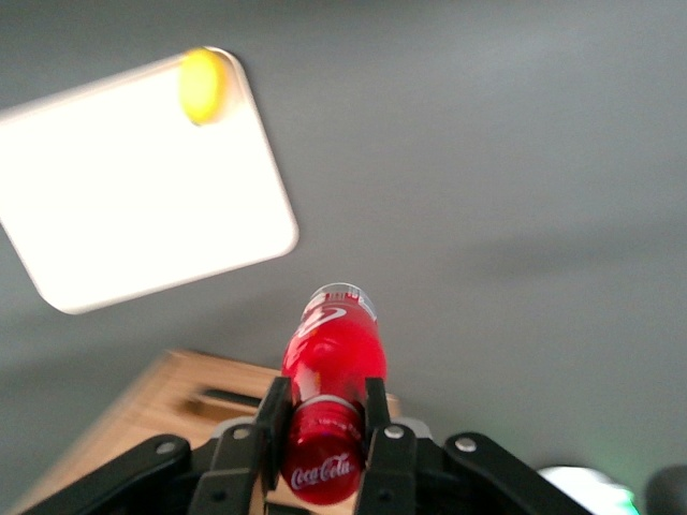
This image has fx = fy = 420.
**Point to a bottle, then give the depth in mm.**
334,359, 158 mm

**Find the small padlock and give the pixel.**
no small padlock in view

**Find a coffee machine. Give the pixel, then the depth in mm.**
no coffee machine visible

